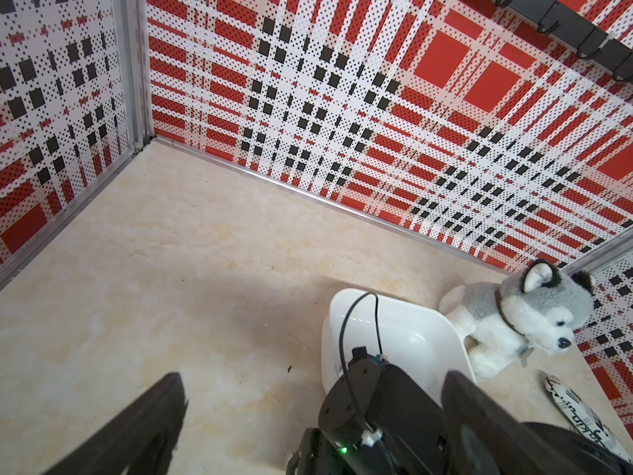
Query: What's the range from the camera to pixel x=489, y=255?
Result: 81.8 centimeters
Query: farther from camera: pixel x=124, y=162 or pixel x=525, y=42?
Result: pixel x=124, y=162
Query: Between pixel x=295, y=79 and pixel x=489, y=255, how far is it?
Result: 72.3 centimeters
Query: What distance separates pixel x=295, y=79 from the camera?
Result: 52.1 centimeters
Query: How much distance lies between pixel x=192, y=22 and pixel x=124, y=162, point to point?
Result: 29.0 centimeters
